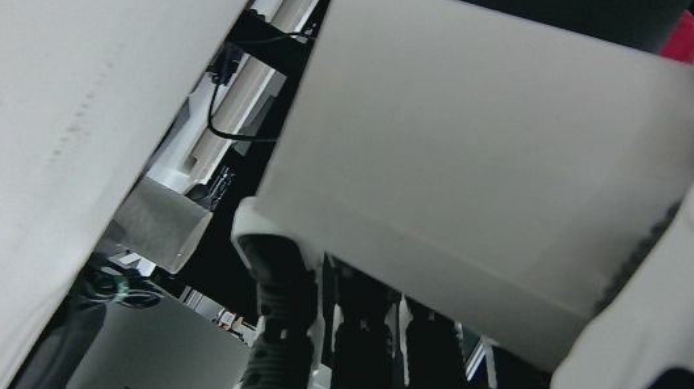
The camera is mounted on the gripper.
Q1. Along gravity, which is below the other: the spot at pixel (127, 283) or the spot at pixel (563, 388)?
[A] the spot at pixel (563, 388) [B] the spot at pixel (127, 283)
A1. B

